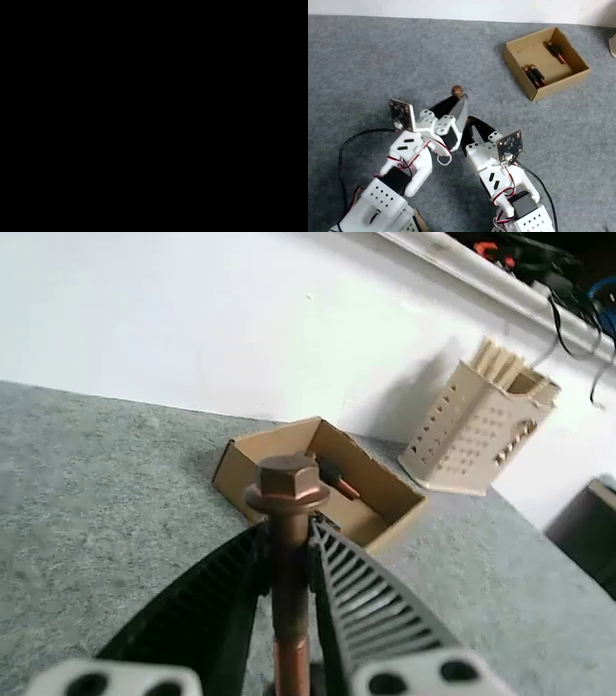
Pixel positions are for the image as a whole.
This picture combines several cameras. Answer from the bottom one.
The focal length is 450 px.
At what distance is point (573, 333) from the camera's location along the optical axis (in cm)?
66.8

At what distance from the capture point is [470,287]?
0.586m

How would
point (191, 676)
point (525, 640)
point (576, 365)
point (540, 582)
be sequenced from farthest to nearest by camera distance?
point (576, 365), point (540, 582), point (525, 640), point (191, 676)

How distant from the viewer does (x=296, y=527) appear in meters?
0.122

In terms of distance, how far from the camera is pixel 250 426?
54.8cm

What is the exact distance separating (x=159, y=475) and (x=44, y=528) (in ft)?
0.364

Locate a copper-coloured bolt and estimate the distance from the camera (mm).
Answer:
[287, 526], 121 mm

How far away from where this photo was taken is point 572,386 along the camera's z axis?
772 millimetres

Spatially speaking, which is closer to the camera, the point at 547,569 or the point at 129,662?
the point at 129,662

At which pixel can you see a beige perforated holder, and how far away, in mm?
(476,428), 607 mm

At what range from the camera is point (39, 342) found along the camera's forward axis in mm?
395

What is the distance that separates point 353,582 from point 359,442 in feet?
1.849

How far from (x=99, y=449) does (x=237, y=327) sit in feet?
0.617

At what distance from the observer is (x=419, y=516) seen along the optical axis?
1.852 ft

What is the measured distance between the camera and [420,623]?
8.8 centimetres

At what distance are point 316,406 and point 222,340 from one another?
16.6cm

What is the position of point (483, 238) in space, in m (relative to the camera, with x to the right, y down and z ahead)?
(0.220, -0.282, 0.573)

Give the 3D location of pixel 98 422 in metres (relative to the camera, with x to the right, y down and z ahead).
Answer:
(-0.191, -0.037, 0.413)
